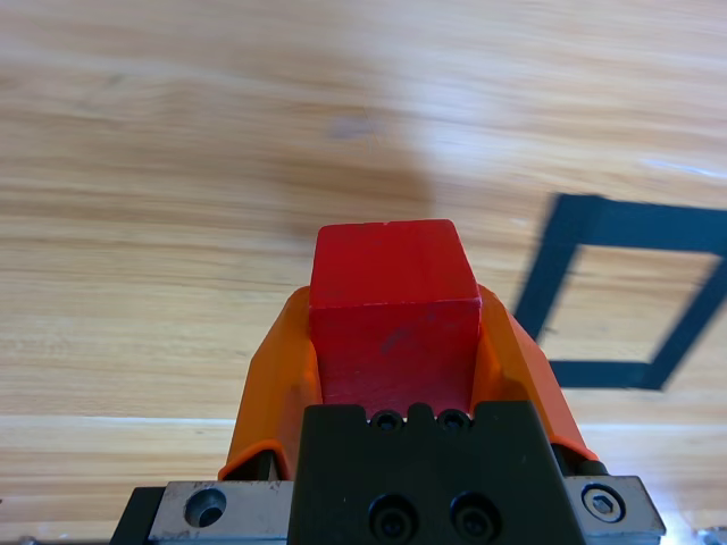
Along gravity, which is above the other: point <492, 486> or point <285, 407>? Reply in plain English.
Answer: Of point <492, 486> and point <285, 407>, point <492, 486> is higher.
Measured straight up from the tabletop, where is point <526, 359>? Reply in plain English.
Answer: Measured up from the tabletop, point <526, 359> is at 0.076m.
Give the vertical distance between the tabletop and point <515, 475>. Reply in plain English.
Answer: Measured up from the tabletop, point <515, 475> is at 0.110m.
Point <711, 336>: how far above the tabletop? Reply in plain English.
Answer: Relative to the tabletop, the height of point <711, 336> is 0.000m.
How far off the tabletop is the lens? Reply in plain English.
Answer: The camera is 0.147m above the tabletop.
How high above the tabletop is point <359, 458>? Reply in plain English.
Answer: Point <359, 458> is 0.104m above the tabletop.
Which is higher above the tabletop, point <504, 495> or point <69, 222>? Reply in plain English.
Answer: The one that's higher is point <504, 495>.
